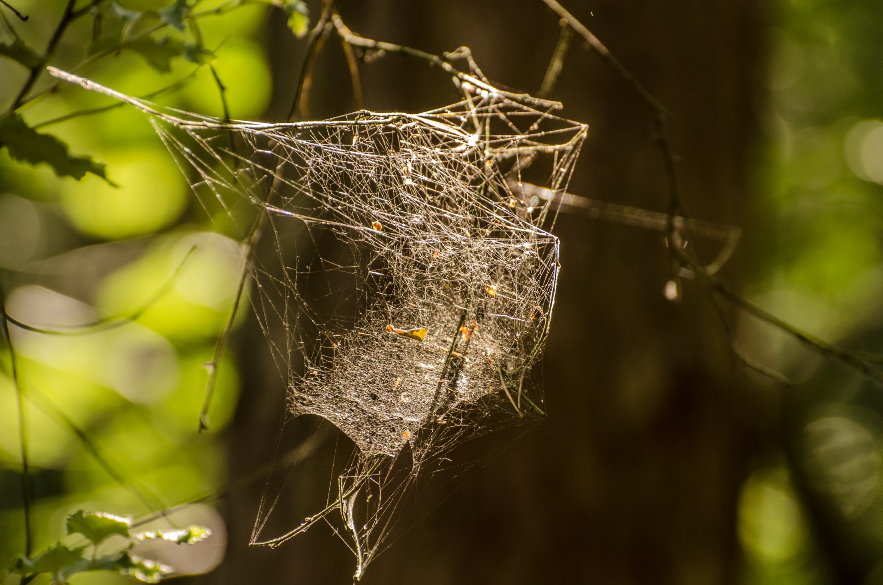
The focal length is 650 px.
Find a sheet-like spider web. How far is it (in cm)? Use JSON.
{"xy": [394, 274], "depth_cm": 26.6}
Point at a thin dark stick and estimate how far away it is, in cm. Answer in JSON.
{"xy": [556, 60], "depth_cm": 31.6}
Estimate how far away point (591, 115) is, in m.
0.331
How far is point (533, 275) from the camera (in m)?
0.265
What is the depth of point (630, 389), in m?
0.334
